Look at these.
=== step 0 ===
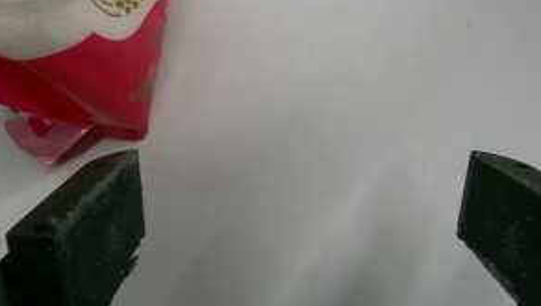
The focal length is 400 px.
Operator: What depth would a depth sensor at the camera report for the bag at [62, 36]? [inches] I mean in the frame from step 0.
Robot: 3.5
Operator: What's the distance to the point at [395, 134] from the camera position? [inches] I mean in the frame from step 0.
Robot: 6.2
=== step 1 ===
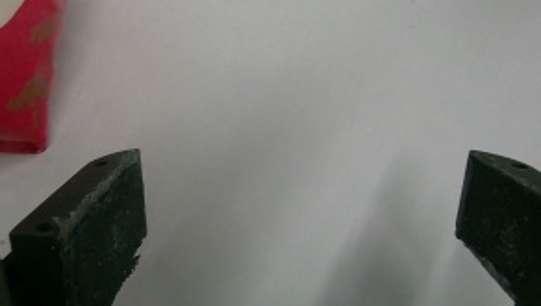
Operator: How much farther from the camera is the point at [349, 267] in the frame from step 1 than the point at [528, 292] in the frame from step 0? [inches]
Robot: 1.7
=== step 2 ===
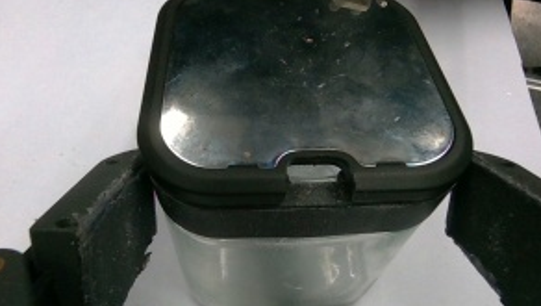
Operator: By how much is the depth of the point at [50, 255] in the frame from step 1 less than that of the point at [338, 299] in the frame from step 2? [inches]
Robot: 3.1
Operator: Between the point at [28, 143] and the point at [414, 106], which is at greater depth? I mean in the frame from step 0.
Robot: point at [414, 106]
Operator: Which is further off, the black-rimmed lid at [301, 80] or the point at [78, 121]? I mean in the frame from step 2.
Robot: point at [78, 121]
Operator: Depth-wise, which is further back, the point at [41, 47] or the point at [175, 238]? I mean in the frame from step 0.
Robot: point at [175, 238]
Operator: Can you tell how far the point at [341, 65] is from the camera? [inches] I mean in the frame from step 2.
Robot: 3.3
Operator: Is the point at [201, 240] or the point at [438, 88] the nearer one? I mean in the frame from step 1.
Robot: point at [201, 240]
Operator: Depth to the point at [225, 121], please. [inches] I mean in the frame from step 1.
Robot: 5.4
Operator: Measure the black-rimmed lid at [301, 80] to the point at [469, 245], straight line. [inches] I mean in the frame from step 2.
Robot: 2.1
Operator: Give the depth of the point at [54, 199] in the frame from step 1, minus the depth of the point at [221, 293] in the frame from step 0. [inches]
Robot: -2.0
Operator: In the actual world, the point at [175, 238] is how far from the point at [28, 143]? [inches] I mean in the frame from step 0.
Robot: 2.1
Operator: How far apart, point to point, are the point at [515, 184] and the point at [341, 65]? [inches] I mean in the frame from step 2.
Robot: 1.6
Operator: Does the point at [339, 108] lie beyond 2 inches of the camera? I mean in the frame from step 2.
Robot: Yes.
